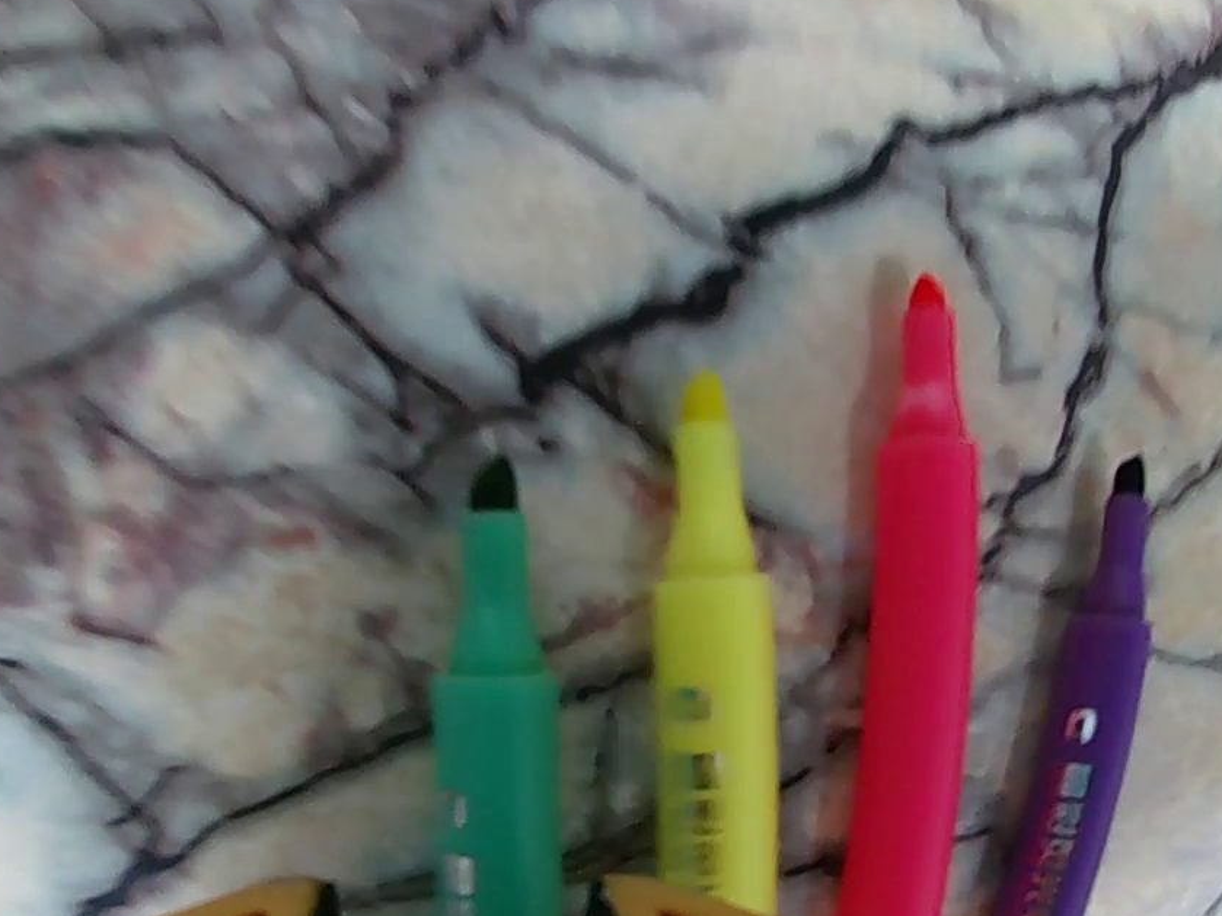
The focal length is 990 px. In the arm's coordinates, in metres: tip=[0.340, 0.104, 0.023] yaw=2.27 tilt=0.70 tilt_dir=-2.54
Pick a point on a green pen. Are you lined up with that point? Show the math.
Green pen: pixel (495, 711)
Going straight down, the gripper lands at: (479, 816)
Error right in the picture ≈ 0.002 m
Error up in the picture ≈ 0.012 m
Picture right, in the arm's axes = (cos(yaw), sin(yaw)) = (cos(2.27), sin(2.27)) = (-0.644, 0.765)
Picture up, in the arm's axes = (-sin(yaw), cos(yaw)) = (-0.765, -0.644)
Move = error right × picture right + error up × picture up = 0.002 × (-0.644, 0.765) + 0.012 × (-0.765, -0.644) = (-0.010, -0.006) m
Target = tip + move = (0.340, 0.104) + (-0.010, -0.006) = (0.330, 0.098) m
Length of the move = √((-0.010)² + (-0.006)²) = 0.012 m
Lined up (within 0.02 m)? 0.012 < 0.02, so yes
